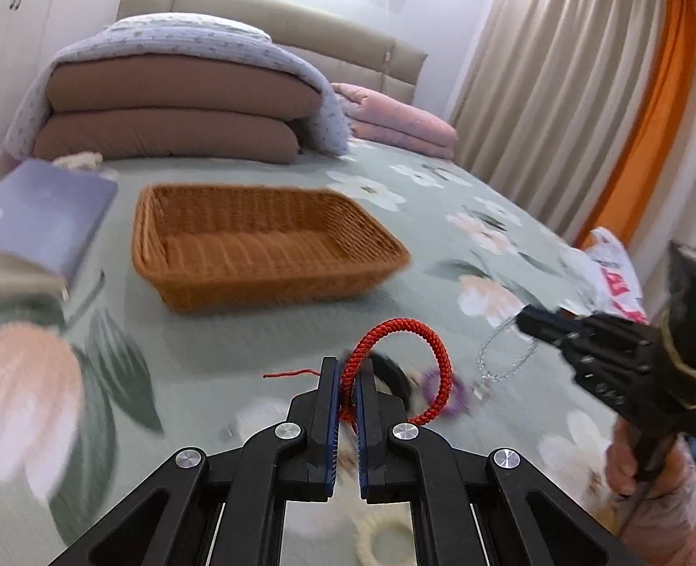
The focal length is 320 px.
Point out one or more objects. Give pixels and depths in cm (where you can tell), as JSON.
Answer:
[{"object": "wicker basket", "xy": [263, 244], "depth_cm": 38.1}, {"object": "purple ring", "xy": [459, 396]}, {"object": "black ring", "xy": [394, 375]}, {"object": "clear bracelet", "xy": [506, 359]}, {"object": "red braided bracelet", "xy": [435, 359]}, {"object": "plastic bag", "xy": [614, 270], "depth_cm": 71.5}]

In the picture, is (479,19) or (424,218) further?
(479,19)

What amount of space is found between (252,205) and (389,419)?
0.360 m

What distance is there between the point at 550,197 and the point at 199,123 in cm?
181.8

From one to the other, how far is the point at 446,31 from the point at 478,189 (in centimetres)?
153.9

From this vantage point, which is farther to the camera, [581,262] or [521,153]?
[521,153]

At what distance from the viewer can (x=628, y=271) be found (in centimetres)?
72.9

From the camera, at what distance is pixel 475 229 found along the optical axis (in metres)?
0.747

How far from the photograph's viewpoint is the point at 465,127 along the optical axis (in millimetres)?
2069

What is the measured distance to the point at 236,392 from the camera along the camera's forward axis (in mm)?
228

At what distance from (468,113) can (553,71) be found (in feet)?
2.506

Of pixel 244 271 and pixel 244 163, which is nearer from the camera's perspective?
pixel 244 271

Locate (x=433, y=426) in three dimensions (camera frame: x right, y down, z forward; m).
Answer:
(0.075, 0.125, 0.255)

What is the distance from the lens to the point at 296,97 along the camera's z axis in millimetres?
636

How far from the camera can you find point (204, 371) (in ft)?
0.762

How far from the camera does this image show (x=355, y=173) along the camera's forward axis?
798mm

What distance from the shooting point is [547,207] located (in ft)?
5.283

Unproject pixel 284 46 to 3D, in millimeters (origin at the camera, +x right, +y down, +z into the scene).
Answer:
(-336, -1230, 1337)
